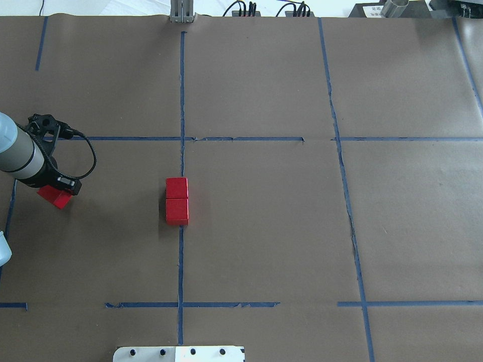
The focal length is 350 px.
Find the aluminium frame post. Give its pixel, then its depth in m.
(180, 11), 0.992 m
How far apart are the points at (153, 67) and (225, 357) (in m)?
0.742
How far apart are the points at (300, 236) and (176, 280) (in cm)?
30.2
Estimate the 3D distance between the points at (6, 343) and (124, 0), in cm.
107.4
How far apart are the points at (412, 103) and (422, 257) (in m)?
0.410
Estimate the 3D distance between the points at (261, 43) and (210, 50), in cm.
15.1
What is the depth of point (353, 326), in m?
0.742
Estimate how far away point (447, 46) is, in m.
1.009
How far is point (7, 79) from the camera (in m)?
0.956
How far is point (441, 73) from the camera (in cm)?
97.8
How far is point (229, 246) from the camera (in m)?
0.799
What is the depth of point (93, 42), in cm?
100.5
